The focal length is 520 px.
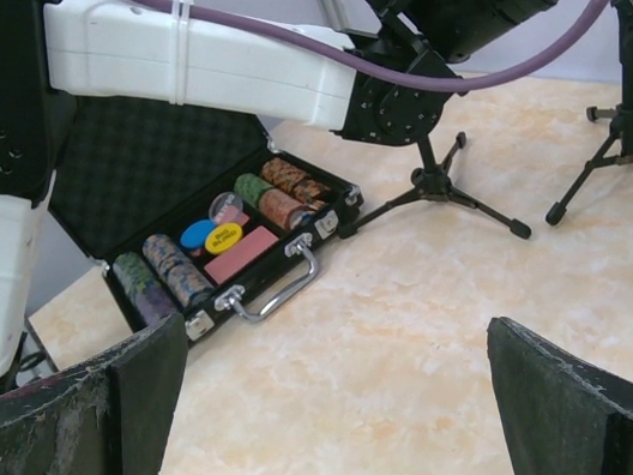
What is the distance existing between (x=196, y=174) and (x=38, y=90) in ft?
1.43

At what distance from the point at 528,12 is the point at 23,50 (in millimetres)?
293

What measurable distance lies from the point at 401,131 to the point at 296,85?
76mm

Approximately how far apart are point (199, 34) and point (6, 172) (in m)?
0.15

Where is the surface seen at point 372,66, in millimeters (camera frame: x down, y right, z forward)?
(-103, 34, 315)

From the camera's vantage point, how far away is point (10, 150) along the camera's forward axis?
333mm

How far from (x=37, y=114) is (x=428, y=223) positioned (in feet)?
1.28

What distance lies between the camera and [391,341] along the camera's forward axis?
18.57 inches

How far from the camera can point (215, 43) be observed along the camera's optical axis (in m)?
0.32

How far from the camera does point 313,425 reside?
0.44 meters

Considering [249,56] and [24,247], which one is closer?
[249,56]

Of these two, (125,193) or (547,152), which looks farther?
(125,193)

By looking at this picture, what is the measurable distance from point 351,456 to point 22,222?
0.29 meters

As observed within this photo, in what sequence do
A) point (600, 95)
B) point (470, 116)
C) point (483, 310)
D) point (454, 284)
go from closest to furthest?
point (483, 310), point (454, 284), point (600, 95), point (470, 116)

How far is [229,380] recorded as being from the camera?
1.681 ft

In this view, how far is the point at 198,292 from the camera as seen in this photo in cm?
56.7

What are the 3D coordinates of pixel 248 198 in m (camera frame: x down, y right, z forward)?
(-0.050, -0.087, 0.689)

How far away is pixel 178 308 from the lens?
573 millimetres

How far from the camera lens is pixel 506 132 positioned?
0.65m

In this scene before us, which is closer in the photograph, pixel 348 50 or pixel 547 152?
pixel 348 50

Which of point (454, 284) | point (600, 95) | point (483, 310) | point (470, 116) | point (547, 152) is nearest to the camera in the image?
point (483, 310)

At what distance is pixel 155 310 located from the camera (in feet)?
1.87

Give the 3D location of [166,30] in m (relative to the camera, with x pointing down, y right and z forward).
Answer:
(-0.120, -0.087, 0.310)
